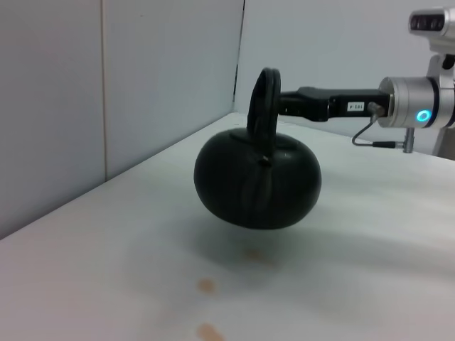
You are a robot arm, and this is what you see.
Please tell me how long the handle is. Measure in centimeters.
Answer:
7.3
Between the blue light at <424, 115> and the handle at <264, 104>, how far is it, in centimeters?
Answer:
17.4
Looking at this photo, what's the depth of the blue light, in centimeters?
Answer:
43.5
